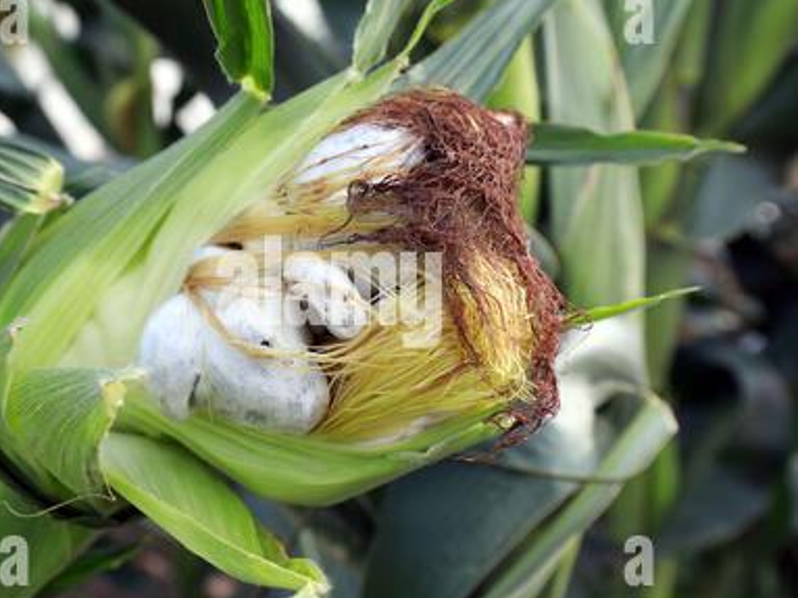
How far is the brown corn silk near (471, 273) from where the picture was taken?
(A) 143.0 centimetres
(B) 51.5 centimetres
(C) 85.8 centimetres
(B) 51.5 centimetres

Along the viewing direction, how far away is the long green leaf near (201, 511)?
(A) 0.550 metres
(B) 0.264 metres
(A) 0.550 metres

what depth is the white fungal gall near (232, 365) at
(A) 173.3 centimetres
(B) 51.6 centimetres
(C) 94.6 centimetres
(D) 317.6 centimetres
(B) 51.6 centimetres

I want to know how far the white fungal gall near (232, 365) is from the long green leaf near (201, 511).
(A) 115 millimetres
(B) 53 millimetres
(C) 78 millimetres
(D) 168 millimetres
(B) 53 millimetres

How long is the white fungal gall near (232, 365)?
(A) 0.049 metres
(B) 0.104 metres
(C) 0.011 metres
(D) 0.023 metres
(A) 0.049 metres

